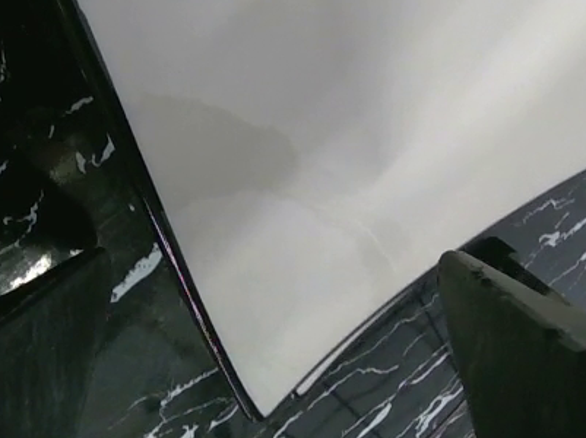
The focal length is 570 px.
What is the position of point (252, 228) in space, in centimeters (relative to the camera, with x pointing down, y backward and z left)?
(0.2, -14.2, 1.0)

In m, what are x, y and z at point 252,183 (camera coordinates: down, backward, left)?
(-0.009, -0.135, 0.010)

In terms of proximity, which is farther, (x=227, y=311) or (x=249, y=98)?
(x=227, y=311)

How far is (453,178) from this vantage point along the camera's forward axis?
18.3cm

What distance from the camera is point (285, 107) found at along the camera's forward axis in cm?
12.8

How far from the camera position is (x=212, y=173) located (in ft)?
0.414

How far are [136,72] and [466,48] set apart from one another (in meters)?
0.092

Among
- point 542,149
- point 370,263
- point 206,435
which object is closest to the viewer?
point 370,263

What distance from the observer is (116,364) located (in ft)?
0.611

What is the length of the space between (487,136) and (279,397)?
105mm

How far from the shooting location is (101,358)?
181 mm

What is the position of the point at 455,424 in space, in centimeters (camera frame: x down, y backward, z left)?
(13.9, -39.7, -11.0)

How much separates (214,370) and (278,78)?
0.131m

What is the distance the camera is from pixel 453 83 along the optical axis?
15.7 centimetres

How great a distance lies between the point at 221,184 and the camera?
12.9cm

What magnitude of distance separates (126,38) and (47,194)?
0.058 m

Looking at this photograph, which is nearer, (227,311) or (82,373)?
(82,373)

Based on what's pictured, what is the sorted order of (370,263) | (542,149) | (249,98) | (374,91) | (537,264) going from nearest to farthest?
1. (249,98)
2. (374,91)
3. (370,263)
4. (542,149)
5. (537,264)

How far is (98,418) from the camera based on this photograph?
0.196 m

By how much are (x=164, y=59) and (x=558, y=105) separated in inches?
5.69

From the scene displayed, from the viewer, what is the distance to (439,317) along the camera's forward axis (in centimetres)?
29.5

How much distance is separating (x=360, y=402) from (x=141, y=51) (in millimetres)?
241
